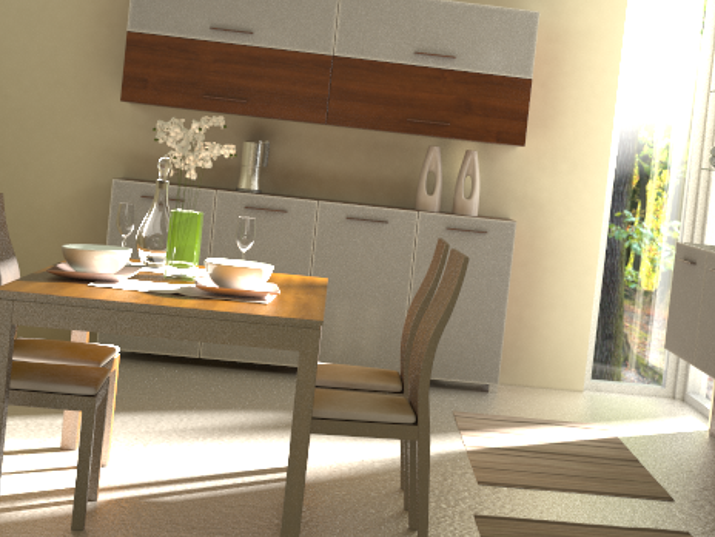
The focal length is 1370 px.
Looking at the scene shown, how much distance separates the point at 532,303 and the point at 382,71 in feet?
5.57

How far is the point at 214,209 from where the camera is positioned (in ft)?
25.9

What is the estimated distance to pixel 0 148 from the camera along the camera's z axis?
8.20 meters

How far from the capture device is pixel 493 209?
8263mm

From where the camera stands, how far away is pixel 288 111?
7862mm

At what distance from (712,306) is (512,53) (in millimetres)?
2255

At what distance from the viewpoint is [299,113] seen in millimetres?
7862

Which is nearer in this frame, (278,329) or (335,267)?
(278,329)

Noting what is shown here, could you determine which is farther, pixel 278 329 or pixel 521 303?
pixel 521 303

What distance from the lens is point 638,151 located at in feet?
27.4

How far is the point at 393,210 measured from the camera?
7.92 meters

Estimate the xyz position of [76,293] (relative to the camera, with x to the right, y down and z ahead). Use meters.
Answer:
(-0.87, 0.08, 4.36)

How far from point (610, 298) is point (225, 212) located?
2.44m

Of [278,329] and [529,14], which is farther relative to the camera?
[529,14]

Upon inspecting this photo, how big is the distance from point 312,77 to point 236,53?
0.44 metres

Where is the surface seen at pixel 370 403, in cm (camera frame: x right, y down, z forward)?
(5, 45, 465)

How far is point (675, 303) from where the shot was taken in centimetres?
696

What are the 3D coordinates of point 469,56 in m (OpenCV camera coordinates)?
(0.65, -1.22, 7.84)

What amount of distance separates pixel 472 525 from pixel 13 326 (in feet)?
5.98

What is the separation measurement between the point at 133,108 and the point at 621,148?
2958mm

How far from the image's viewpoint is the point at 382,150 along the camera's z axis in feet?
27.0
